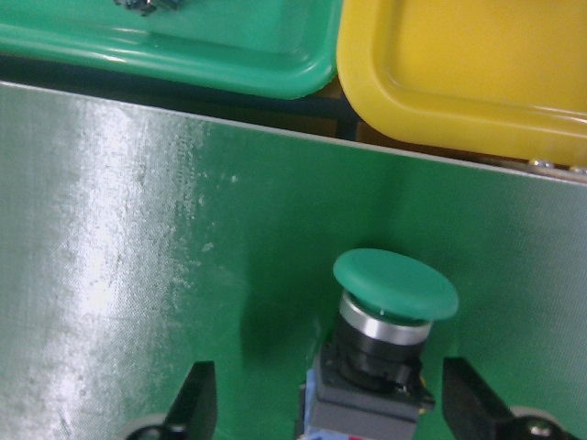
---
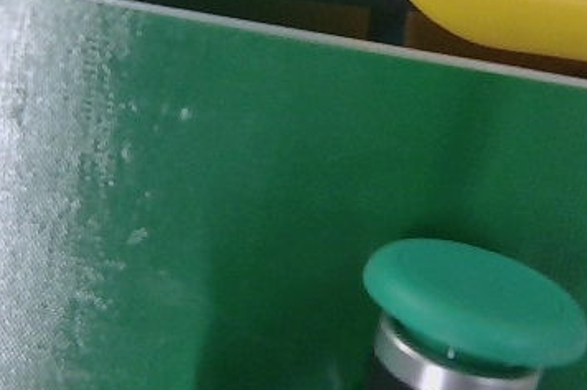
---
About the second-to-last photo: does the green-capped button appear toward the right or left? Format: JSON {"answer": "right"}
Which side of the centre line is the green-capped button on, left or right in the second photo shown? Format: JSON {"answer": "right"}
